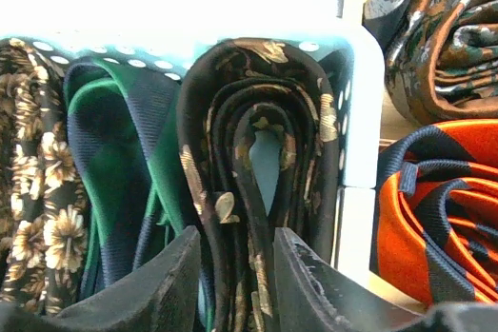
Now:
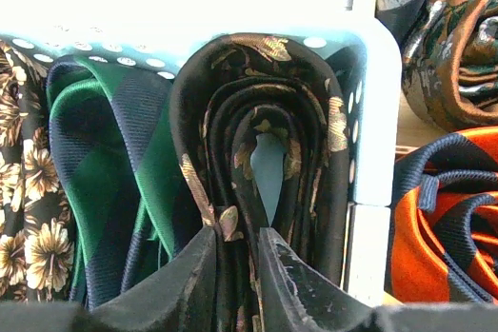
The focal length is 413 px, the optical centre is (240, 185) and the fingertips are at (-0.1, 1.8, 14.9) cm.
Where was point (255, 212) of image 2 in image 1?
[253, 197]
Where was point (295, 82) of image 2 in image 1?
[290, 82]
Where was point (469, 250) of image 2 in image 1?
[445, 229]
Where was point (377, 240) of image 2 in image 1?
[363, 218]
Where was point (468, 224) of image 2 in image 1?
[443, 205]
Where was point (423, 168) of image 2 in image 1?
[403, 156]
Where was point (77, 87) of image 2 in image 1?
[94, 86]
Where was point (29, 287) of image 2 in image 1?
[48, 268]
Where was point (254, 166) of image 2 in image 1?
[253, 158]
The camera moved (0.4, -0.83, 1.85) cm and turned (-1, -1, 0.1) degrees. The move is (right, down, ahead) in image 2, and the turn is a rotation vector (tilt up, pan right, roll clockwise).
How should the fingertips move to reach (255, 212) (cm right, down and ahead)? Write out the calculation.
Same point in image 1: (253, 197)
Lens distortion: small
Without the rotation = (253, 197) rotated by (1, 1, -0.1) degrees = (260, 190)
Shift in y = 190 − 212 = -22 px
Pixels from centre = 190 − 185 = 5 px
Depth = (focal length × move down − pixels from centre × move ahead) ÷ shift = (413 × (-0.83) − 5 × 1.85) ÷ (-22) = (-342.79 − 9.25) ÷ (-22) = -352.04 ÷ (-22) = 16.0 cm
Right of the camera = (x − centre x) × depth ÷ focal length = (255 − 240) × 16.0 ÷ 413 = 0.6 cm
Down from the camera = (y − centre y) × depth ÷ focal length = (212 − 185) × 16.0 ÷ 413 = 1.0 cm
Offset = (right, down, depth) − fingertips = (0.6, 1.0, 16.0) − (-0.1, 1.8, 14.9) = (0.7, -0.8, 1.1) cm
Would closing now pinch that exact spot? maybe
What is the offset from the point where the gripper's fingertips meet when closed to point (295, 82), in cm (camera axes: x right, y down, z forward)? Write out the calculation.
Same point in image 1: (290, 82)
Lens distortion: small
Without the rotation = (290, 82) rotated by (1, 1, -0.1) degrees = (297, 74)
Shift in y = 74 − 82 = -8 px, too small to triangulate
Depth by eye ≈ 16.0 cm
Right of the camera = (x − centre x) × depth ÷ focal length = (295 − 240) × 16.0 ÷ 413 = 2.1 cm
Down from the camera = (y − centre y) × depth ÷ focal length = (82 − 185) × 16.0 ÷ 413 = -4.0 cm
Offset = (right, down, depth) − fingertips = (2.1, -4.0, 16.0) − (-0.1, 1.8, 14.9) = (2.2, -5.8, 1.1) cm
Would closing now pinch that exact spot? no
